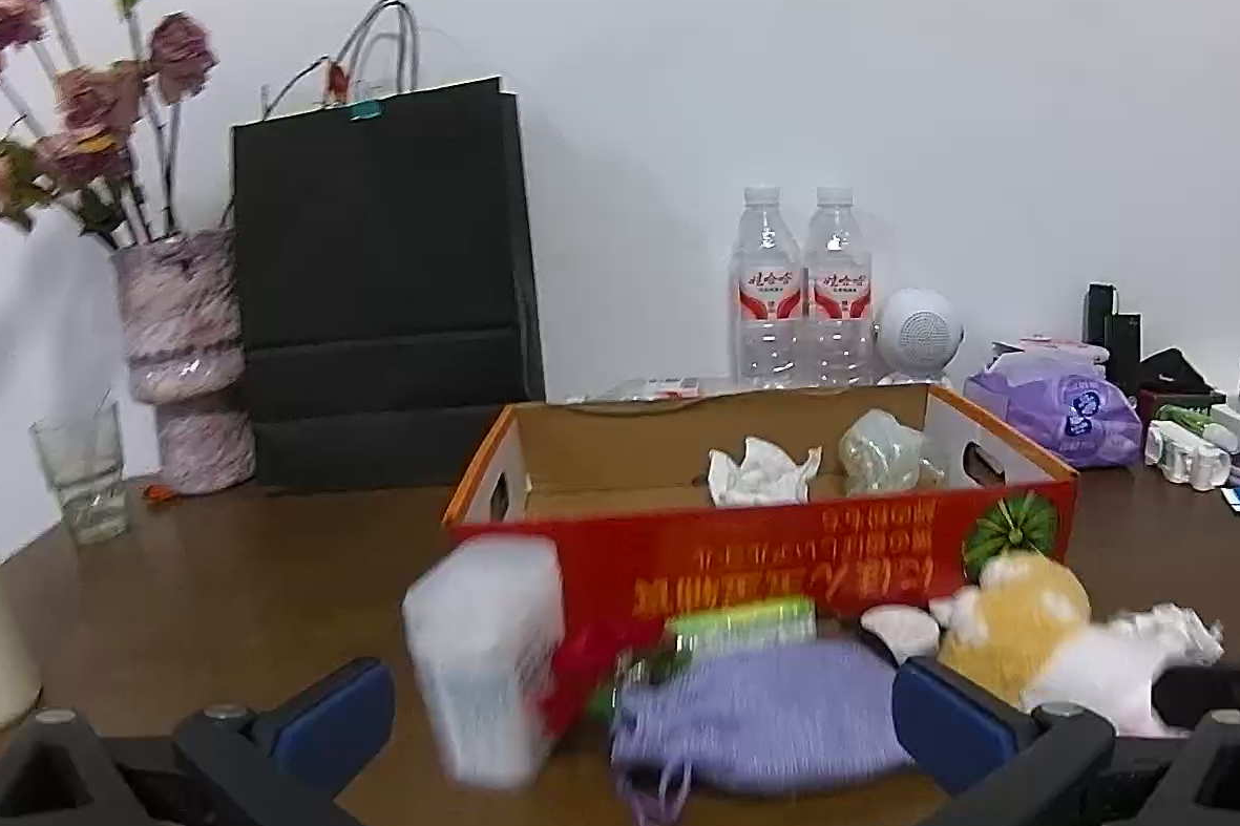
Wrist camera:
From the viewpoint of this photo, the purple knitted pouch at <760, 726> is 26.3 centimeters away.
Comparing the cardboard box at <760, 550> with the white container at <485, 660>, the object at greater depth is the cardboard box.
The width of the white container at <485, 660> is 5.0 centimeters.
